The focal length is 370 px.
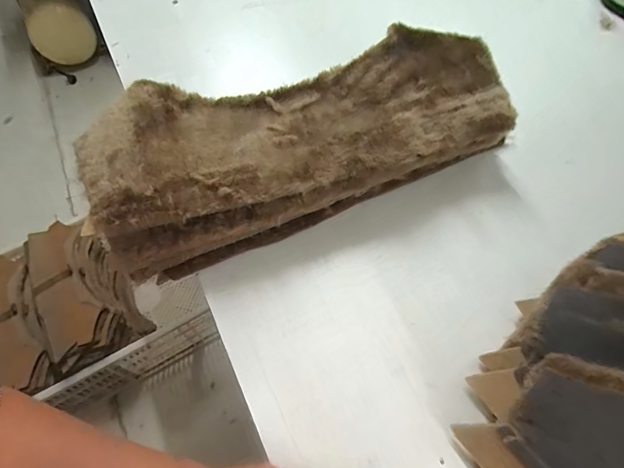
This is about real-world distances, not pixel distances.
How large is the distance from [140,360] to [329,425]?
78.4 centimetres

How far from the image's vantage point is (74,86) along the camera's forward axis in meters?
1.582

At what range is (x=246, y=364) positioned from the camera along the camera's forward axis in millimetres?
266

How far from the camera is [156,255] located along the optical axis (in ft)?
0.900

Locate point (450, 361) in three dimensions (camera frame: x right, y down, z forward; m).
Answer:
(0.100, 0.092, 0.269)

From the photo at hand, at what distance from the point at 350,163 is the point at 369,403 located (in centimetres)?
17.3

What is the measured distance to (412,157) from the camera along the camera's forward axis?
0.958 ft

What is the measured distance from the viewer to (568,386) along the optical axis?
19.1 cm

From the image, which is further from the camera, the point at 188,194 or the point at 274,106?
the point at 274,106

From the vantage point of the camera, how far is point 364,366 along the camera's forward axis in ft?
0.872

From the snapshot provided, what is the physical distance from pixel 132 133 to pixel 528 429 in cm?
31.8

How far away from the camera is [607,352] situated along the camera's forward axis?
21.2cm

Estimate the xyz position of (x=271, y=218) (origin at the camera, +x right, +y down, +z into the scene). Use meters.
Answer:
(-0.031, -0.012, 0.282)

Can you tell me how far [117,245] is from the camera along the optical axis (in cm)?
27.0

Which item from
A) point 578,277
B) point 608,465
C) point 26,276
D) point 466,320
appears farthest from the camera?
point 26,276

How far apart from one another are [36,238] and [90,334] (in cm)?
31.3

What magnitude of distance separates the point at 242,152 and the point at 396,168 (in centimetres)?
12.1

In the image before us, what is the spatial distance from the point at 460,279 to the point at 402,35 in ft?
0.730

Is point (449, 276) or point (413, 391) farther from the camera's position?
point (449, 276)

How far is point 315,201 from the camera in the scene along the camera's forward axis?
0.289m

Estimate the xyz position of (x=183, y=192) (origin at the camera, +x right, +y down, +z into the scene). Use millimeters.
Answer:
(-93, -30, 268)

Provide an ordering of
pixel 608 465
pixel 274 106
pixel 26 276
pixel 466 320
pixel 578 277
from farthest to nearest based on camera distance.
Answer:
pixel 26 276 > pixel 274 106 > pixel 466 320 > pixel 578 277 > pixel 608 465

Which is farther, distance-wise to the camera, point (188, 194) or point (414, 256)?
point (414, 256)
